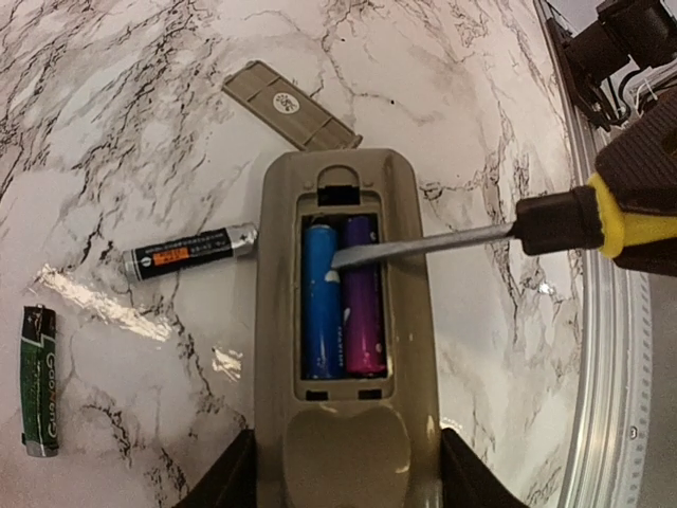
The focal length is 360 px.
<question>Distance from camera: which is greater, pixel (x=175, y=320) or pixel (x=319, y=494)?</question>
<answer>pixel (x=175, y=320)</answer>
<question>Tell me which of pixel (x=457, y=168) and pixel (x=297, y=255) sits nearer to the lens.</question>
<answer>pixel (x=297, y=255)</answer>
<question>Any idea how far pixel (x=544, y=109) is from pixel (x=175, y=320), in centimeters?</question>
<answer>29.5 cm</answer>
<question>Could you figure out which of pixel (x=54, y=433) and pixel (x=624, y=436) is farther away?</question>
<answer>pixel (x=624, y=436)</answer>
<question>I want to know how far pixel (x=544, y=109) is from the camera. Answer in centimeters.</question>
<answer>24.4 cm</answer>
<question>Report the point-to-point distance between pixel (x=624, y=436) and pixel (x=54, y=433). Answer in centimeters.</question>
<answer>31.2 cm</answer>
